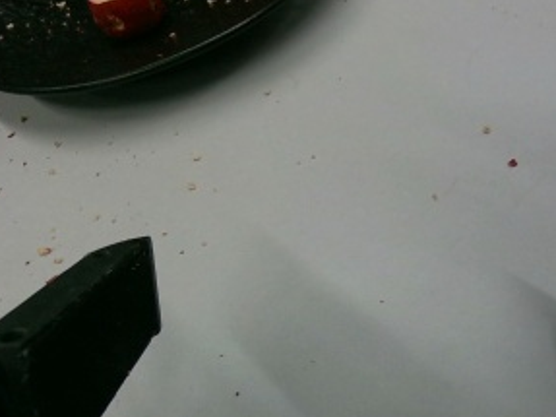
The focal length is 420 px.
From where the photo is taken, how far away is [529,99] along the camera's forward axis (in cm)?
13.3

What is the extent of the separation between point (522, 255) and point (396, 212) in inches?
1.44

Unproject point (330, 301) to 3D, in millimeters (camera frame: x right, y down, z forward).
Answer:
(15, 26, 115)

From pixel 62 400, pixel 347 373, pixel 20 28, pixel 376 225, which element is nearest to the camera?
pixel 62 400

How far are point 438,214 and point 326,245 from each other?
3.5cm

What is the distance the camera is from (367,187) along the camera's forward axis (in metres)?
0.13

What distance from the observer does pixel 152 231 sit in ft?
0.48

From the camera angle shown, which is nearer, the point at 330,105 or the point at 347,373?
the point at 347,373

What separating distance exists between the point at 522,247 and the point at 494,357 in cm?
3.2

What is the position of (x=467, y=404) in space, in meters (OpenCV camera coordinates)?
(0.044, 0.045, 0.092)

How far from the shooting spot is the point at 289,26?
194mm

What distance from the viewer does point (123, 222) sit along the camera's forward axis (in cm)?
15.4

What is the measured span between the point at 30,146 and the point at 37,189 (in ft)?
0.10

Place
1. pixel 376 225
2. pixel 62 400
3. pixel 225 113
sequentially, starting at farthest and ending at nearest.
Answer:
pixel 225 113 → pixel 376 225 → pixel 62 400

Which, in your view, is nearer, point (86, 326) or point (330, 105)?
point (86, 326)

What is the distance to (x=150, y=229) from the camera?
14.8cm

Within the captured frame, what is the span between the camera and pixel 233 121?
0.552ft

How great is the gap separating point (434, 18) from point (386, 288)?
0.12 meters

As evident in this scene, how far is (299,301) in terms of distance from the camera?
4.64 inches

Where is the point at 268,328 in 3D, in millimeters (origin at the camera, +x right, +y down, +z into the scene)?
(-2, 33, 116)

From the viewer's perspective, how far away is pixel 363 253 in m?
0.12

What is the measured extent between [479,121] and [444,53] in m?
0.04

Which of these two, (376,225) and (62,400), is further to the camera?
(376,225)
